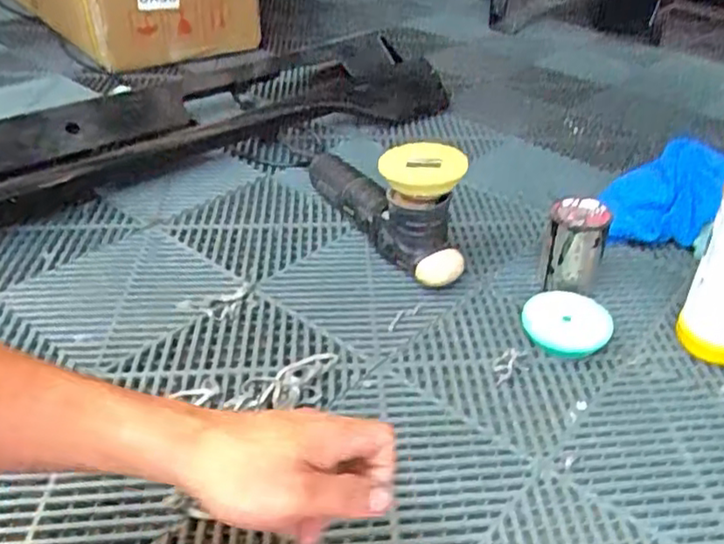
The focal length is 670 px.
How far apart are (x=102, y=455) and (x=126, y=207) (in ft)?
2.200

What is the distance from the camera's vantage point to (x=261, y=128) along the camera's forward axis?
3.648ft

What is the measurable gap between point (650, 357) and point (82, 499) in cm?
56.9

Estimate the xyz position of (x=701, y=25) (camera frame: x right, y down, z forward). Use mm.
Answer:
(1125, -817, 2115)

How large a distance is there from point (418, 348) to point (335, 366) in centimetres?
9.6

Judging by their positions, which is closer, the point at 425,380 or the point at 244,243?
the point at 425,380

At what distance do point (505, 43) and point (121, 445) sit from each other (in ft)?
5.716

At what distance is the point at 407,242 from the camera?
31.72 inches

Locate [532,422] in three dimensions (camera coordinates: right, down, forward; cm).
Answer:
(17.0, 14.9, 65.5)

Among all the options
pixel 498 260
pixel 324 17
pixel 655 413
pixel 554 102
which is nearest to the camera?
pixel 655 413

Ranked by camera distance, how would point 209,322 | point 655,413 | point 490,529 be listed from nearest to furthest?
point 490,529, point 655,413, point 209,322

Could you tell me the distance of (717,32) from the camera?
217.0 cm

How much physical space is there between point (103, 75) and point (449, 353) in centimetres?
101.3

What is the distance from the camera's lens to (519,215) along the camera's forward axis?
36.66 inches

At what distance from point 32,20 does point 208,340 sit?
1.275 meters

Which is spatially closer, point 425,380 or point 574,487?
point 574,487

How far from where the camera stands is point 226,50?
162.5 cm

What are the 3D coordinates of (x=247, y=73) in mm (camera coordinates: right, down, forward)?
(-230, -405, 1404)

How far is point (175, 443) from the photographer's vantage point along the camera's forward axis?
361 mm

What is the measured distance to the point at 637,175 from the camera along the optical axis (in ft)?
3.257

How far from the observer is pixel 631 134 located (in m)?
1.280

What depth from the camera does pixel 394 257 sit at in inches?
32.74

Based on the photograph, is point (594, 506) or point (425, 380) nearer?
point (594, 506)
